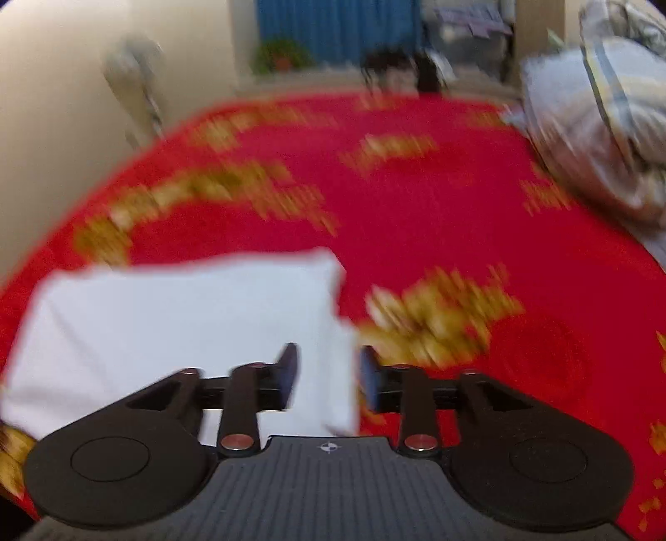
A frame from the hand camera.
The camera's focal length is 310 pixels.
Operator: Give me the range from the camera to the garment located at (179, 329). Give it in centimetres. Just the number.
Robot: 33.3
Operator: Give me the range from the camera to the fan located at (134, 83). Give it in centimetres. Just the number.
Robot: 144.5
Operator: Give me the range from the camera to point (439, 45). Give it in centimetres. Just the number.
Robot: 160.3
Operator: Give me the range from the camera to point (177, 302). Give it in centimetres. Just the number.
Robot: 36.4
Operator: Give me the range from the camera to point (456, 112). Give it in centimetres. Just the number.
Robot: 111.0
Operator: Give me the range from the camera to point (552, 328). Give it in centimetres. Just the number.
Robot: 31.3
